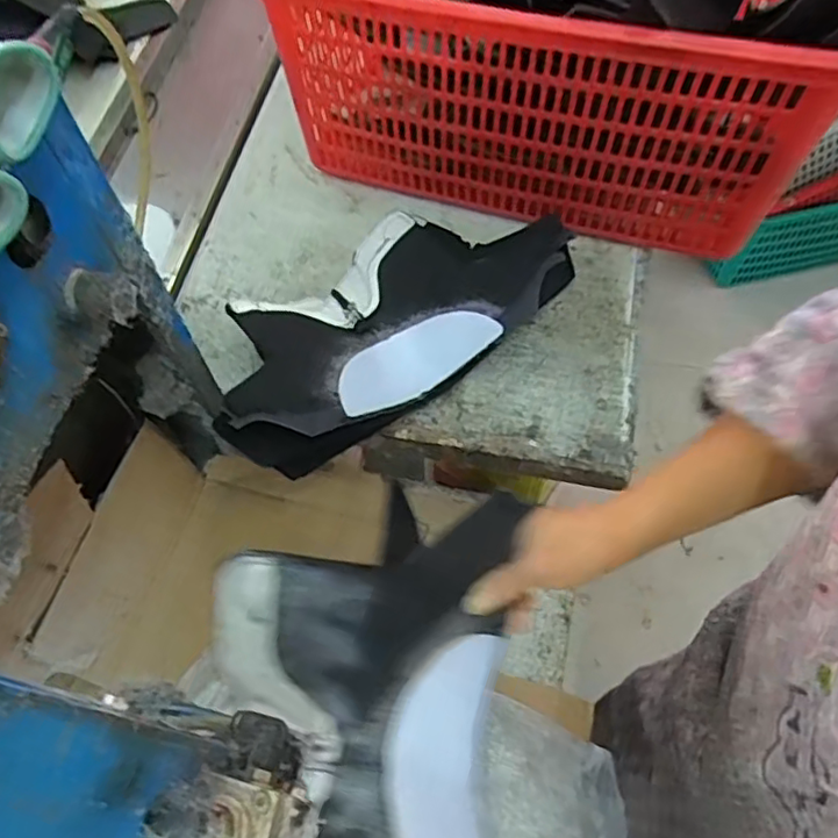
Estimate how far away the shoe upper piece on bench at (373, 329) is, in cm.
67.9
